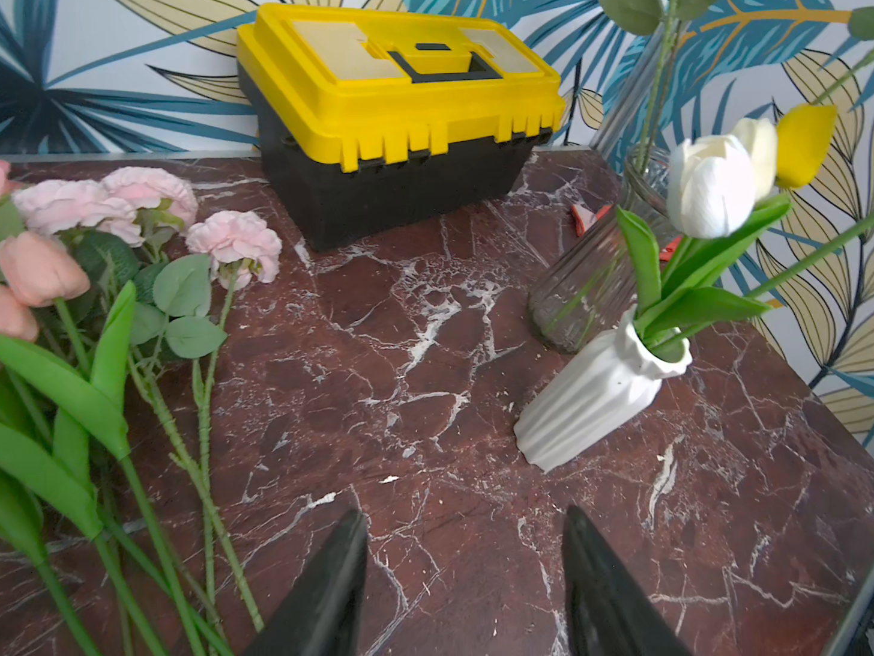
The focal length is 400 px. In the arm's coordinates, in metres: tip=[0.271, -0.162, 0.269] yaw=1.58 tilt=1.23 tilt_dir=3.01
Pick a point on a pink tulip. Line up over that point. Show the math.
Pink tulip: at (45, 276)
Spot straight below the gripper: (330, 628)
Error right in the picture ≈ -0.221 m
Error up in the picture ≈ 0.154 m
Picture right, in the arm's axes = (cos(yaw), sin(yaw)) = (cos(1.58), sin(1.58)) = (-0.009, 1.000)
Picture up, in the arm's axes = (-sin(yaw), cos(yaw)) = (-1.000, -0.009)
Move = error right × picture right + error up × picture up = -0.221 × (-0.009, 1.000) + 0.154 × (-1.000, -0.009) = (-0.152, -0.222) m
Target = tip + move = (0.271, -0.162) + (-0.152, -0.222) = (0.119, -0.384) m
Distance to move = √((-0.152)² + (-0.222)²) = 0.269 m
Already lined up (within 0.02 m)? 0.269 ≥ 0.02, so no
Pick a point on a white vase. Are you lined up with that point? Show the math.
White vase: at (605, 387)
Spot straight below the gripper: (330, 628)
Error right in the picture ≈ 0.151 m
Error up in the picture ≈ 0.123 m
Picture right, in the arm's axes = (cos(yaw), sin(yaw)) = (cos(1.58), sin(1.58)) = (-0.009, 1.000)
Picture up, in the arm's axes = (-sin(yaw), cos(yaw)) = (-1.000, -0.009)
Move = error right × picture right + error up × picture up = 0.151 × (-0.009, 1.000) + 0.123 × (-1.000, -0.009) = (-0.124, 0.150) m
Target = tip + move = (0.271, -0.162) + (-0.124, 0.150) = (0.147, -0.012) m
Distance to move = √((-0.124)² + 0.150²) = 0.195 m
Lined up (within 0.02 m)? 0.195 ≥ 0.02, so no
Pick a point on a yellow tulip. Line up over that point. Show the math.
Yellow tulip: at (805, 128)
Spot straight below the gripper: (330, 628)
Error right in the picture ≈ 0.183 m
Error up in the picture ≈ 0.189 m
Picture right, in the arm's axes = (cos(yaw), sin(yaw)) = (cos(1.58), sin(1.58)) = (-0.009, 1.000)
Picture up, in the arm's axes = (-sin(yaw), cos(yaw)) = (-1.000, -0.009)
Move = error right × picture right + error up × picture up = 0.183 × (-0.009, 1.000) + 0.189 × (-1.000, -0.009) = (-0.191, 0.181) m
Target = tip + move = (0.271, -0.162) + (-0.191, 0.181) = (0.080, 0.019) m
Distance to move = √((-0.191)² + 0.181²) = 0.263 m
Already lined up (within 0.02 m)? 0.263 ≥ 0.02, so no
